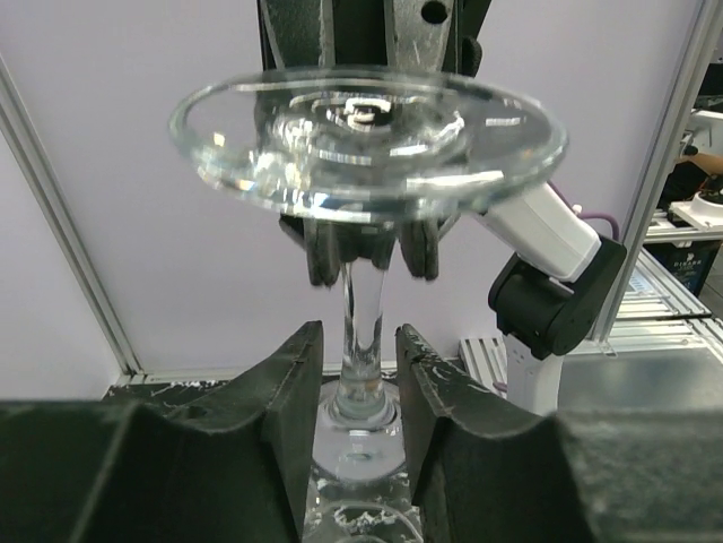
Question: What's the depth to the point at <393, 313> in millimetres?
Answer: The camera's distance to the point at <393, 313> comes out to 925 millimeters.

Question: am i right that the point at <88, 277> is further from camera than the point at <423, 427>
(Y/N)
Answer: Y

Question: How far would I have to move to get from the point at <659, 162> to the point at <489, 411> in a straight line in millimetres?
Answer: Measured point to point, the point at <659, 162> and the point at <489, 411> are 830 millimeters apart.

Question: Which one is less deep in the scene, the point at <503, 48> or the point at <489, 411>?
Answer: For the point at <503, 48> versus the point at <489, 411>, closer to the camera is the point at <489, 411>.

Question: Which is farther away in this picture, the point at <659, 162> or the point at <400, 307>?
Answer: Between the point at <659, 162> and the point at <400, 307>, the one lying at greater depth is the point at <400, 307>.

